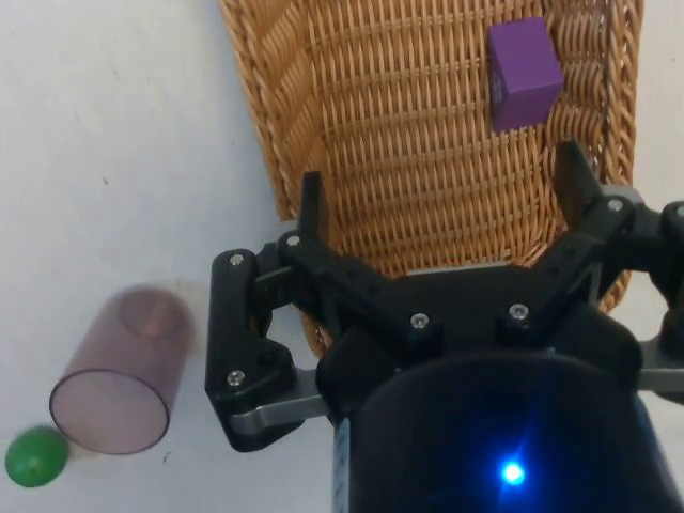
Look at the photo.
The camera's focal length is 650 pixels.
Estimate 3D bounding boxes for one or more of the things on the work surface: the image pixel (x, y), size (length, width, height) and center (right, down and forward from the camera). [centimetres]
- translucent purple cup: [117, 393]; [6.6, 6.5, 9.8]; [-13.6, 6.6, 42.4] cm

